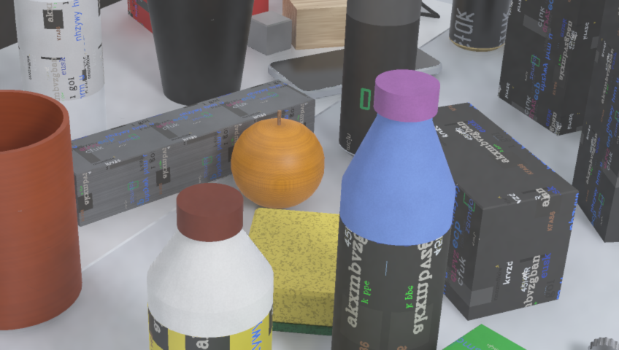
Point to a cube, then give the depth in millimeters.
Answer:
(270, 33), 954 millimeters

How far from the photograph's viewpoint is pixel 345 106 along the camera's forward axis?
0.790m

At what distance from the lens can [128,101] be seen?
87.0 cm

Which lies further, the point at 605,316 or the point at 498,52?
the point at 498,52

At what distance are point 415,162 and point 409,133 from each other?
0.014 meters

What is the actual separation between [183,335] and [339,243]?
0.095m

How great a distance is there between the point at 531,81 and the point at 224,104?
25.7 centimetres

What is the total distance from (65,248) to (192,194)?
6.06 inches

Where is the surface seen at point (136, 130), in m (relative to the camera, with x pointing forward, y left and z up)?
(0.738, 0.119, 0.030)

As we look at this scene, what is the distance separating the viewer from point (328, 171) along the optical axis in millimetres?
784

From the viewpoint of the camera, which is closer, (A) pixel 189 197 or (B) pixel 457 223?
(A) pixel 189 197

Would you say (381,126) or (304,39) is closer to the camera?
(381,126)

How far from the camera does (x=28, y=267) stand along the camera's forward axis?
1.933 ft

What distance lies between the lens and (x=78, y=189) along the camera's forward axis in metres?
0.687

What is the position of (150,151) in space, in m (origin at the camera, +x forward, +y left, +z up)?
(0.713, 0.106, 0.016)

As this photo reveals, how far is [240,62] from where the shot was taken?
2.837 ft

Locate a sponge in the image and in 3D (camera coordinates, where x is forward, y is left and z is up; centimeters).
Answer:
(299,267), at (62.2, 0.6, -5.4)

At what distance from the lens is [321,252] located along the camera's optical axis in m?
0.636

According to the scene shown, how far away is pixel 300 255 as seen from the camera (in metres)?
0.632
